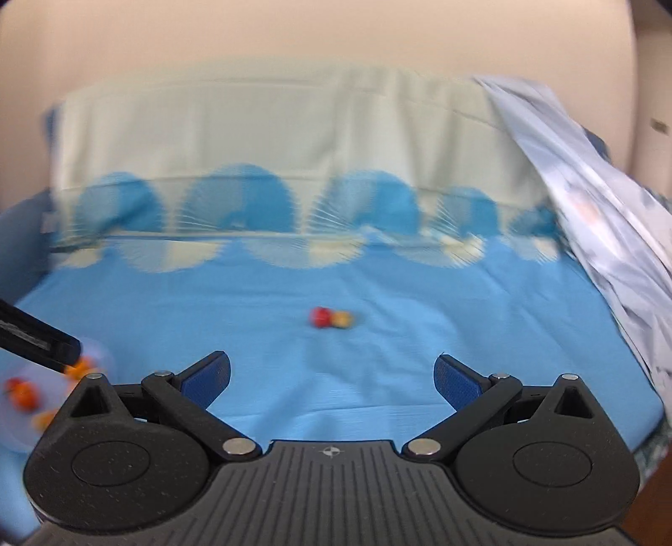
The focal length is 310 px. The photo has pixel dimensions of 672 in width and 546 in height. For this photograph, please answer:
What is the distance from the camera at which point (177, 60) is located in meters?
0.585

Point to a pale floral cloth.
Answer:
[597, 202]

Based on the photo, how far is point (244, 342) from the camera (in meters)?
0.405

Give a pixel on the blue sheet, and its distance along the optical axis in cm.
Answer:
[378,294], 51.8 cm

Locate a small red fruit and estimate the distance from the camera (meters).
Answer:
(320, 316), 0.443 meters

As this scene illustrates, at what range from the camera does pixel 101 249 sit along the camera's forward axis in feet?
1.877

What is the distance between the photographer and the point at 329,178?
674 mm

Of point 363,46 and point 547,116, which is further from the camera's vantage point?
point 547,116

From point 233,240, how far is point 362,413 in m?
0.468

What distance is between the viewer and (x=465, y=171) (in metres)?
0.739

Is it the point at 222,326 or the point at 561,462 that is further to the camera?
the point at 222,326

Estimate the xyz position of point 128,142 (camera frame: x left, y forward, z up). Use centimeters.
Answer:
(45.0, 53.7, 30.8)

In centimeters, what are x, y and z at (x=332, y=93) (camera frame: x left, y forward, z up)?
(0.1, 61.2, 42.0)

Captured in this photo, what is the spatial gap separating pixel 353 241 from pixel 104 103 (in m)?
0.681

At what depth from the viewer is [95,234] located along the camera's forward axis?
22.45 inches

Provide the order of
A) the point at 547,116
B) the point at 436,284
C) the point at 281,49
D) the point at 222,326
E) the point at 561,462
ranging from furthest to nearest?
the point at 547,116, the point at 281,49, the point at 436,284, the point at 222,326, the point at 561,462

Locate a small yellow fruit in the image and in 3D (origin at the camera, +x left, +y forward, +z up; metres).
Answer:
(343, 319), at (-0.016, 0.445, -0.054)

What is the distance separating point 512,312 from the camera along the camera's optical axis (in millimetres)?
492

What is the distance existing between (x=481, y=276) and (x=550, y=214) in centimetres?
50.1

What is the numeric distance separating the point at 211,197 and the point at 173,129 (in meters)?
0.180

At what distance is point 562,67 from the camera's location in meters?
0.744
